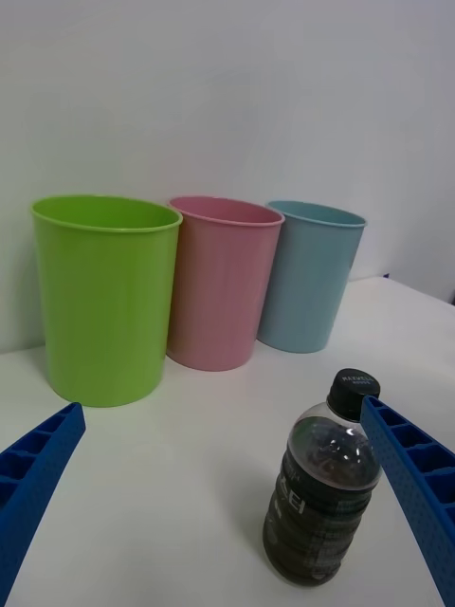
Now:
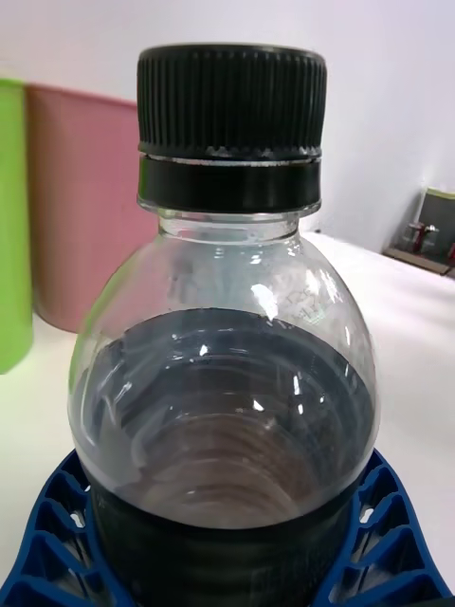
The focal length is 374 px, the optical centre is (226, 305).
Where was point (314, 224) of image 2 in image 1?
[382, 270]
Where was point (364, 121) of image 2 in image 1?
[435, 179]
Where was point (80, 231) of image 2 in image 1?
[201, 301]
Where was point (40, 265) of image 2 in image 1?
[171, 319]
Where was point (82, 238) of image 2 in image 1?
[203, 306]
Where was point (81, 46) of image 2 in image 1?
[205, 165]
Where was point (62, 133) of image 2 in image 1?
[198, 242]
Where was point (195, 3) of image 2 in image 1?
[287, 120]
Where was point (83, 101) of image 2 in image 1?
[214, 225]
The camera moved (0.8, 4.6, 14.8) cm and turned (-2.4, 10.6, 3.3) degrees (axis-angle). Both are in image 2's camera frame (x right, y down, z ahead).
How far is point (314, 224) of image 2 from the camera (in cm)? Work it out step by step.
In image 1: (382, 270)
Lens distortion: small
Without the rotation = (382, 270) rotated by (2.4, -10.6, -3.3) degrees = (304, 250)
Shift in y = 250 - 224 = 26 px
Pixels from centre = 250 - 305 = -55 px
Depth = (focal length * move down - pixels from centre * move ahead) / shift = (374 * 4.6 - (-55) * 14.8) / 26 = (1720.4 - (-814)) / 26 = 2534.4 / 26 = 97.5 cm
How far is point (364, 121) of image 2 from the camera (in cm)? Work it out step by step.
In image 1: (435, 179)
Lens distortion: small
Without the rotation = (435, 179) rotated by (2.4, -10.6, -3.3) degrees = (347, 163)
Shift in y = 163 - 121 = 42 px
Pixels from centre = 163 - 305 = -142 px
Depth = (focal length * move down - pixels from centre * move ahead) / shift = (374 * 4.6 - (-142) * 14.8) / 42 = (1720.4 - (-2101.6)) / 42 = 3822 / 42 = 91.0 cm
